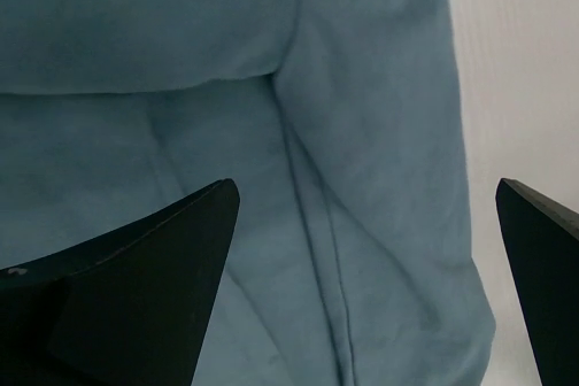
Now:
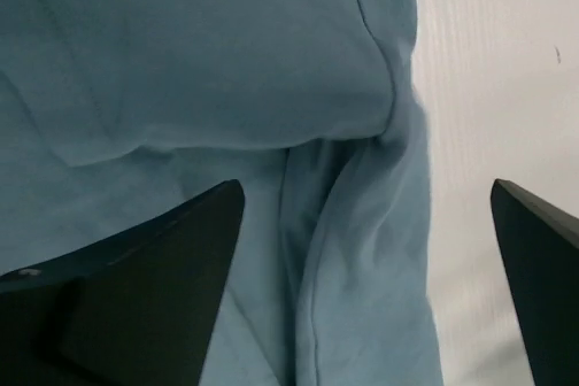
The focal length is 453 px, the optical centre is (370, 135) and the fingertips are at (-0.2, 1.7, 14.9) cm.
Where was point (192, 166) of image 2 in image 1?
[157, 107]
